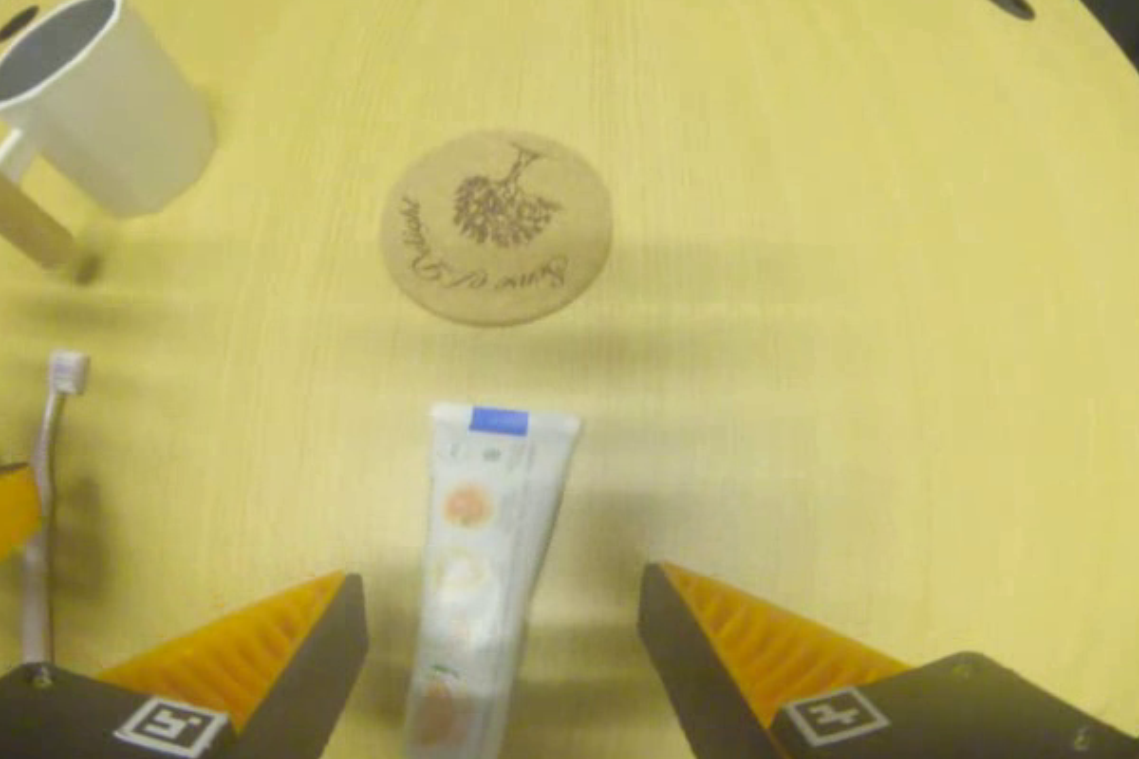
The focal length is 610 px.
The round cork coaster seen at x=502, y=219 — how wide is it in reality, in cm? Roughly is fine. 9 cm.
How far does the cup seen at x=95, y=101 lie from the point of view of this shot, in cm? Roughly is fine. 19 cm.
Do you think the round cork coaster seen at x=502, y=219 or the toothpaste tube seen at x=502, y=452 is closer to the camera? The toothpaste tube.
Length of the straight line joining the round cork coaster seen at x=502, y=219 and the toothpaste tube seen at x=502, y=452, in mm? 104 mm.
